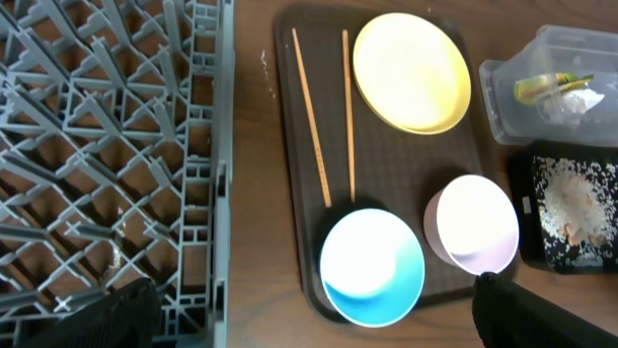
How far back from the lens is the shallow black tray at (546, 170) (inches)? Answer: Somewhere near 19.8 in.
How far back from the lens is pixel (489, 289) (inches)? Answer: Somewhere near 3.4 in.
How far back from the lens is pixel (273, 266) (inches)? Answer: Somewhere near 14.3 in.
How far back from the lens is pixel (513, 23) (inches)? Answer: Somewhere near 22.3 in.
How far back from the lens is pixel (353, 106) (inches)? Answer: Somewhere near 17.2 in.
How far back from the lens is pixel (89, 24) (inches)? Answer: Somewhere near 14.0 in.
